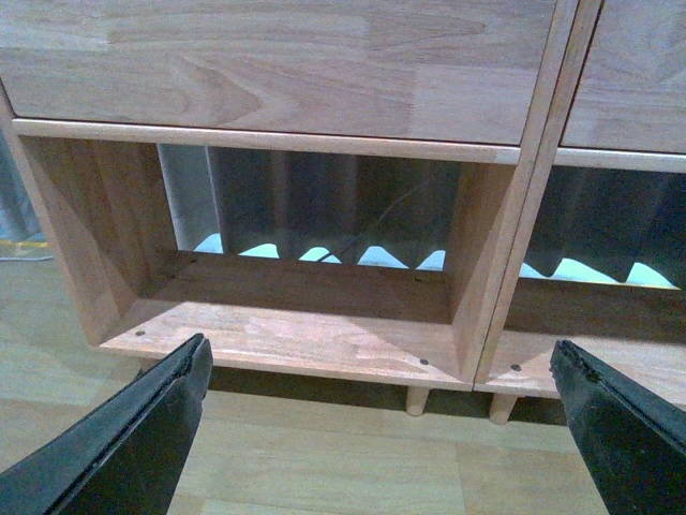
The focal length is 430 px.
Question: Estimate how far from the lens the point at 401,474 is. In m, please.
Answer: It's 0.628 metres away.

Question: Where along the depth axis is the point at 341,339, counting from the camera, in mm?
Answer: Roughly 692 millimetres from the viewpoint.

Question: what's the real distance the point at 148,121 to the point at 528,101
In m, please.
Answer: Looks like 0.375 metres.

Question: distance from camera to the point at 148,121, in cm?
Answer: 44.1 centimetres or so.

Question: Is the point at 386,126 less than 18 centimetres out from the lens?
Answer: No.

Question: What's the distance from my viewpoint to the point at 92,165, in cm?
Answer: Roughly 57.9 centimetres.

